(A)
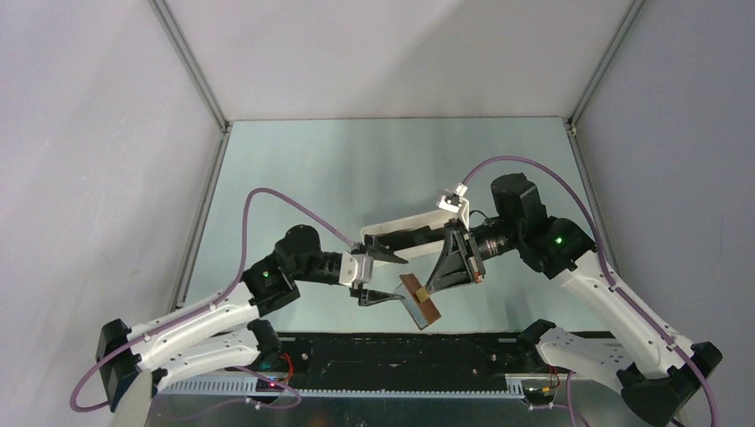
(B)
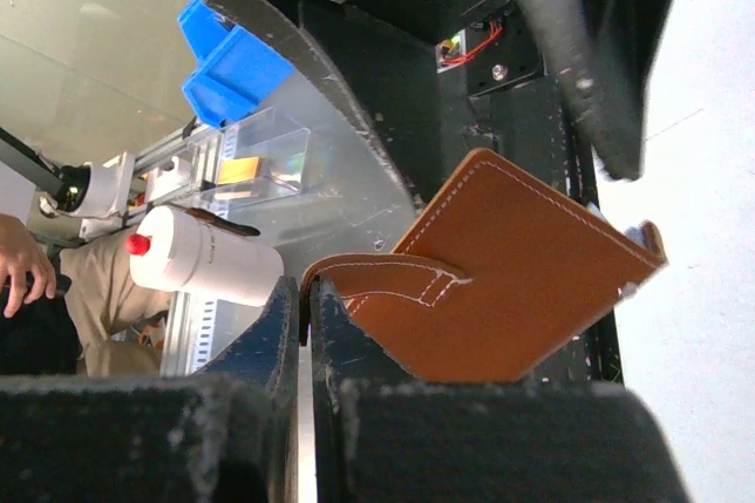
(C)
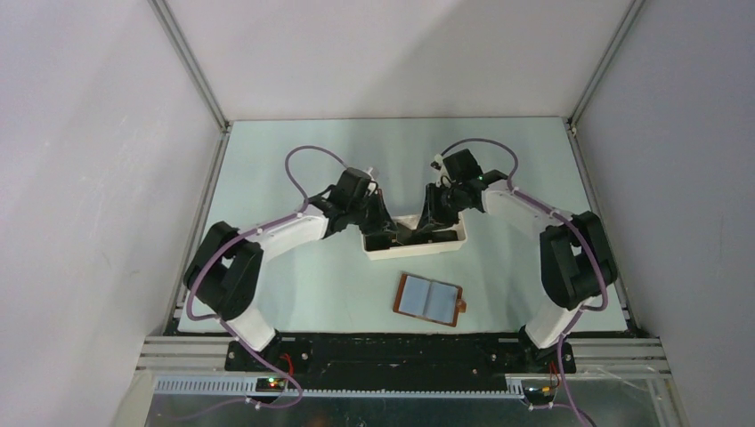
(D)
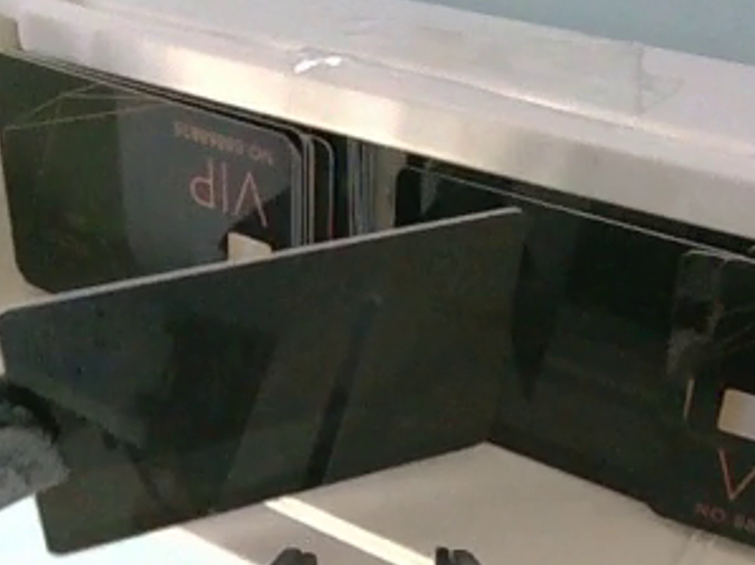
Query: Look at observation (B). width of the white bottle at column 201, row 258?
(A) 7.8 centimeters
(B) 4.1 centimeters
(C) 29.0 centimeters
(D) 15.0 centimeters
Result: (A) 7.8 centimeters
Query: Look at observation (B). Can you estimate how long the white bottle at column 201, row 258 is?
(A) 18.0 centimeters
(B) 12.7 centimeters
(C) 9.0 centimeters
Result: (A) 18.0 centimeters
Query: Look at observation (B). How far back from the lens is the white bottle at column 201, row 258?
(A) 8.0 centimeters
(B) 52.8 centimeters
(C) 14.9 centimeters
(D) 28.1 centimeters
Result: (B) 52.8 centimeters
